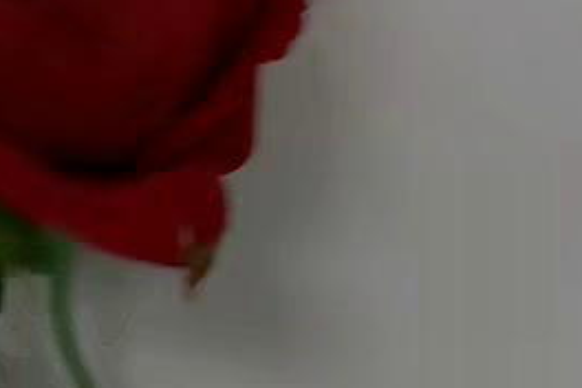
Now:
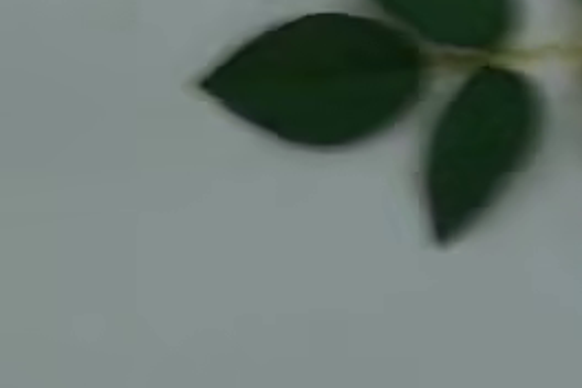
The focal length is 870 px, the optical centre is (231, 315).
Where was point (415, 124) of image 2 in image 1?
out of view
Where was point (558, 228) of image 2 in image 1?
out of view
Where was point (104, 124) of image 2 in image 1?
out of view
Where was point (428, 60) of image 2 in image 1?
out of view
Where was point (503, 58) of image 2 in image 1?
out of view
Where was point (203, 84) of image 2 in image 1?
out of view
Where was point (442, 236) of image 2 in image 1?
out of view
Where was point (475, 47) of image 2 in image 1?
out of view
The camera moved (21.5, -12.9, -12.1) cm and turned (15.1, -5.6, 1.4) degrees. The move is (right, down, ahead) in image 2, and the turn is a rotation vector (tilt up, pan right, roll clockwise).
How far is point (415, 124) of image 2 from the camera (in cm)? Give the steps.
In image 1: out of view, so can't triangulate
Depth by eye ≈ 28.3 cm
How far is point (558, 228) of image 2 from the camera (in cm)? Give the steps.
In image 1: out of view, so can't triangulate
Depth by eye ≈ 27.3 cm
